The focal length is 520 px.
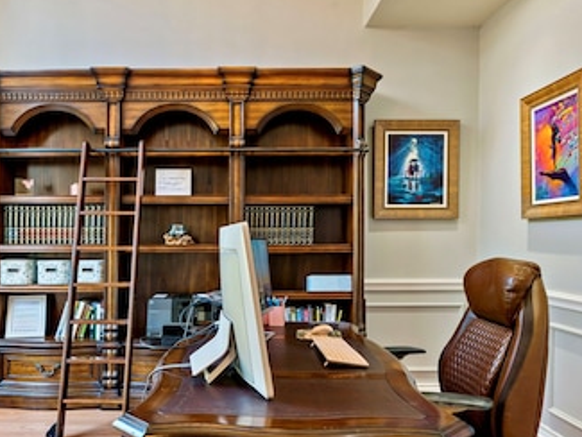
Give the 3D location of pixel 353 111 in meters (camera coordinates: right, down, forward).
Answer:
(0.41, -0.71, 3.67)

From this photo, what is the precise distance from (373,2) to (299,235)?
1.69 meters

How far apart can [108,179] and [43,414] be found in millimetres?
1623

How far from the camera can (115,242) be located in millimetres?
3438

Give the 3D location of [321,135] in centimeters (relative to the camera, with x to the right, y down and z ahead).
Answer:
(21, -60, 392)

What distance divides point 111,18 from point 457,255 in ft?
10.2

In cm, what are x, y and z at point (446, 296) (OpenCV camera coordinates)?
(115, 60, 397)

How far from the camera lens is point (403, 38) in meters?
4.04

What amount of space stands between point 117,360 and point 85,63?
2.20 metres

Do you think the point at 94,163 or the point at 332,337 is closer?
the point at 332,337

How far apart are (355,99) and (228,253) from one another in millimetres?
2557

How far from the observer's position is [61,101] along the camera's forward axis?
11.6 feet

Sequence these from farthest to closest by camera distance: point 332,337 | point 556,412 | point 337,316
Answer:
point 337,316 > point 556,412 > point 332,337

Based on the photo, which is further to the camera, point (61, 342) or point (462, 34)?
point (462, 34)

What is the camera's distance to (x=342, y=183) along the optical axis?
389 cm

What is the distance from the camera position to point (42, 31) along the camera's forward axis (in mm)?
3788

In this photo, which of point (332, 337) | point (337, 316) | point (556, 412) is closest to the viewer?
point (332, 337)

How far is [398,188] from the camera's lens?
395 cm

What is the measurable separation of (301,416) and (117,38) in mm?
3493

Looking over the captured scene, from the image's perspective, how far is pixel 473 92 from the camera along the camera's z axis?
13.3 ft

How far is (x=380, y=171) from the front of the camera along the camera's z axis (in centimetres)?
393

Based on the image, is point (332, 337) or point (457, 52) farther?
point (457, 52)

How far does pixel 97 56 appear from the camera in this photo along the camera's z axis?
3.82 meters
